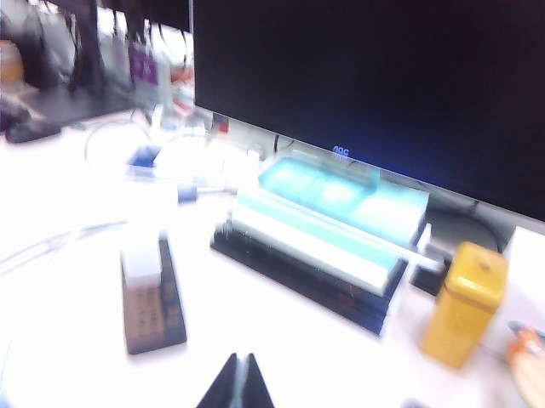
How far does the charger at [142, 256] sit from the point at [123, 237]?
0.19 m or so.

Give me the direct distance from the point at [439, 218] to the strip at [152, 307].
Looks like 0.49 m.

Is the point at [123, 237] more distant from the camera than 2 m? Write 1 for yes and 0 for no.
0

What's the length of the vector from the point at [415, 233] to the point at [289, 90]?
Around 0.27 m.

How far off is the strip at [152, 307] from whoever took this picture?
I'd say 0.50 m.

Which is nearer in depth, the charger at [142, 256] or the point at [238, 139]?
The charger at [142, 256], it seems.

